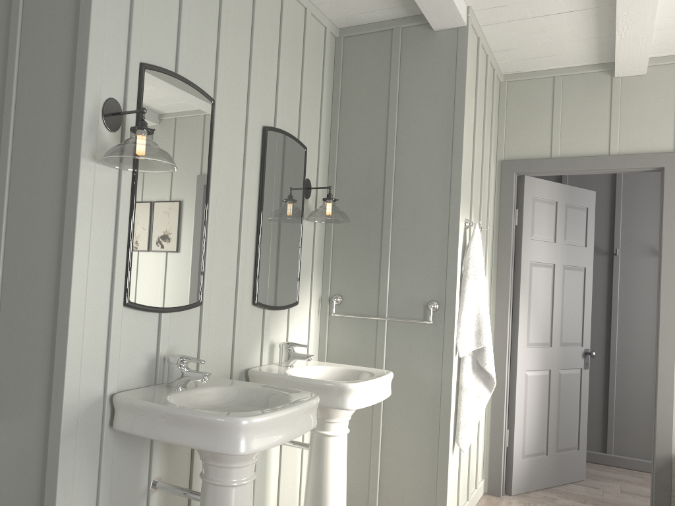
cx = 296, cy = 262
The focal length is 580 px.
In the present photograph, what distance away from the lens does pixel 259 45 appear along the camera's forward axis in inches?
105

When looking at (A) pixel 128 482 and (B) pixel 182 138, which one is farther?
(B) pixel 182 138

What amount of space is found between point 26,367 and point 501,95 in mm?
3376

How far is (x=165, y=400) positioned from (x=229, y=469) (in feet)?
1.01

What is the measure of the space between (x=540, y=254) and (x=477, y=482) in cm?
155

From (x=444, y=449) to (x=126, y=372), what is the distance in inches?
68.4

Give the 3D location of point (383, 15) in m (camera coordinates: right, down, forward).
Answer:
(0.47, -1.35, 3.18)

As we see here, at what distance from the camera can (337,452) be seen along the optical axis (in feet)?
8.56

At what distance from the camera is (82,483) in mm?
1838

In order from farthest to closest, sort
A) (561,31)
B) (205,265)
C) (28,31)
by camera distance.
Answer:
(561,31), (205,265), (28,31)

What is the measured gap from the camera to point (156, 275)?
2083mm

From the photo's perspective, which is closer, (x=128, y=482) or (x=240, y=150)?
(x=128, y=482)

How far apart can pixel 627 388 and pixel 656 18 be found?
285 centimetres

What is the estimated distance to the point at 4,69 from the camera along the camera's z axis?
2001mm

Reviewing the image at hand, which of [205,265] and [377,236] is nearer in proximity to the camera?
[205,265]

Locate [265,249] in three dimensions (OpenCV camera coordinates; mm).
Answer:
(-144, -60, 2738)

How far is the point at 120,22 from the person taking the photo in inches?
75.6

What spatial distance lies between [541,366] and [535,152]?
143 cm

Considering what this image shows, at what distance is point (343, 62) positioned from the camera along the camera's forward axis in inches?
132

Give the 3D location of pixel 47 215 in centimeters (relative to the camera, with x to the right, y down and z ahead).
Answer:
(-79, -15, 185)

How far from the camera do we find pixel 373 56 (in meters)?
3.27

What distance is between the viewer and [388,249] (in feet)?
10.3

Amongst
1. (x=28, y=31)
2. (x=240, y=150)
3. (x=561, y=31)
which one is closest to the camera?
(x=28, y=31)
